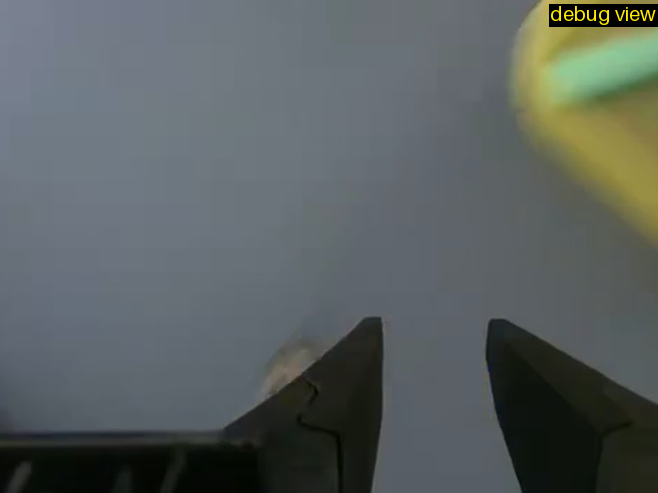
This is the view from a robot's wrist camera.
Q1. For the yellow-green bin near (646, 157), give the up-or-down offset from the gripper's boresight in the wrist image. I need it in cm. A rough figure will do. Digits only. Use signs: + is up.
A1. +3

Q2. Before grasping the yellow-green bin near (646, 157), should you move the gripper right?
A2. Yes

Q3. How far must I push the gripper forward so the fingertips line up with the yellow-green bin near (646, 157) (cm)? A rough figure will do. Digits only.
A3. 11

